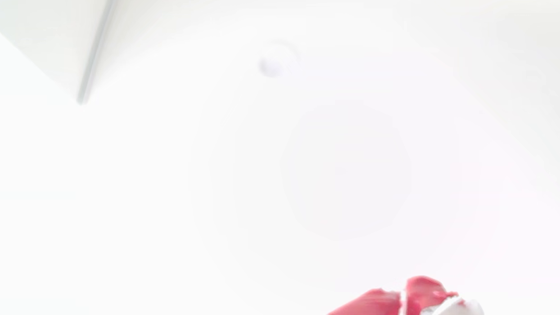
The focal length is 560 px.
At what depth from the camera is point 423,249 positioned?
246mm

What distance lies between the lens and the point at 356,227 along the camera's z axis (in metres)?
0.251

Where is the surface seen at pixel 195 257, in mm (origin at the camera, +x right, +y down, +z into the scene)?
(-40, 46, 253)

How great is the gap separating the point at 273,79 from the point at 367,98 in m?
0.046

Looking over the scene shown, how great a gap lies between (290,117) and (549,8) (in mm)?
155

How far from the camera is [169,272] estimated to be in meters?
0.253

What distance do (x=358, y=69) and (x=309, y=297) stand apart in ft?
0.360

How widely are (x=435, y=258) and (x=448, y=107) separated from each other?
73mm

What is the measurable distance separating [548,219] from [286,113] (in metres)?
0.137

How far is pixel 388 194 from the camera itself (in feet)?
0.828

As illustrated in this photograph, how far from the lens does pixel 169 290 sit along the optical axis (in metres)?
0.251

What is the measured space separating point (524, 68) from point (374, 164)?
9.4cm

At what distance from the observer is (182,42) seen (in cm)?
27.2

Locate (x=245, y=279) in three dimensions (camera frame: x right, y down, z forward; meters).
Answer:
(-0.017, 0.056, 0.250)

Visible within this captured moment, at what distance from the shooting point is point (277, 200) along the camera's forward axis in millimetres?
256

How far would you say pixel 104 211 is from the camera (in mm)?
257

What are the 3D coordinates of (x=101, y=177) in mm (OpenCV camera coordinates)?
(-90, 9, 260)

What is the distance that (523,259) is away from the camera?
24.2 cm
